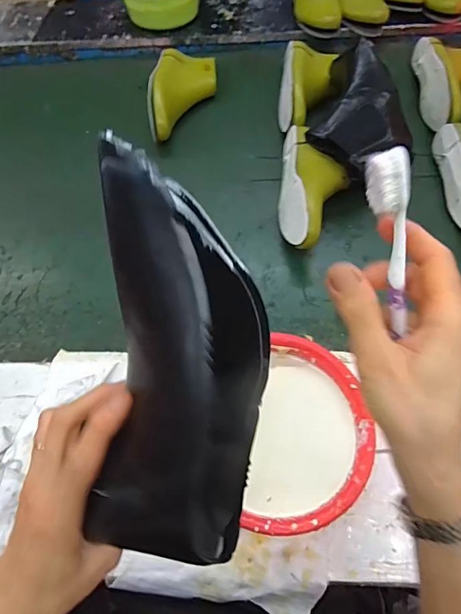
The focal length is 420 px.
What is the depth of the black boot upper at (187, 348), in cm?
24.6
